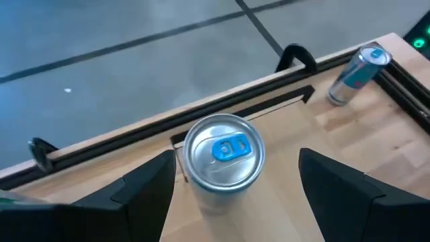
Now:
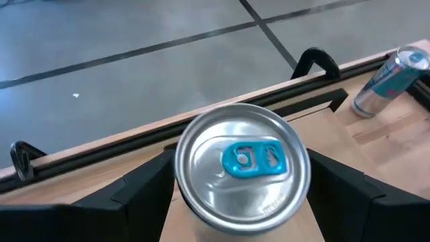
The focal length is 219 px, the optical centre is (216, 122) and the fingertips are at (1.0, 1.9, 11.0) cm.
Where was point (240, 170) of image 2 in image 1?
[224, 156]
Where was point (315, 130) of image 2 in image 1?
[290, 119]
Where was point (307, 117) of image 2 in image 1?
[284, 109]
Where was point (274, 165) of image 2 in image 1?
[243, 149]
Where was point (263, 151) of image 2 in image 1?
[236, 142]
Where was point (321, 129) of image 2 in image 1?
[295, 118]
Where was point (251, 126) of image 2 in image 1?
[229, 127]
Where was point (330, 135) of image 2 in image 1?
[302, 123]
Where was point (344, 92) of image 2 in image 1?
[312, 88]
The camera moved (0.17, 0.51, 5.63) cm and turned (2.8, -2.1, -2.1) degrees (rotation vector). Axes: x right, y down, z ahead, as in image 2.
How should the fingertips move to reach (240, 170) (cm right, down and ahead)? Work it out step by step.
In image 1: (224, 156)
Lens distortion: small, but the point shifts too little to triangulate reliably
Depth ≈ 9.0 cm
Right of the camera = (x - centre x) * depth / focal length = (240 - 216) * 9.0 / 219 = 1.0 cm
Down from the camera = (y - centre y) * depth / focal length = (170 - 122) * 9.0 / 219 = 2.0 cm
From the fingertips = (right, down, depth) - fingertips = (1.0, 2.0, 9.0) - (1.0, 1.9, 11.0) = (0.0, 0.1, -2.0) cm
Between the fingers? yes
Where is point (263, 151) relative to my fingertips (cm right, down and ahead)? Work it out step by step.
In image 1: (236, 142)
Lens distortion: small, but the point shifts too little to triangulate reliably
Depth ≈ 9.4 cm
Right of the camera = (x - centre x) * depth / focal length = (263 - 216) * 9.4 / 219 = 2.0 cm
Down from the camera = (y - centre y) * depth / focal length = (151 - 122) * 9.4 / 219 = 1.2 cm
From the fingertips = (right, down, depth) - fingertips = (2.0, 1.2, 9.4) - (1.0, 1.9, 11.0) = (1.0, -0.7, -1.6) cm
Between the fingers? maybe
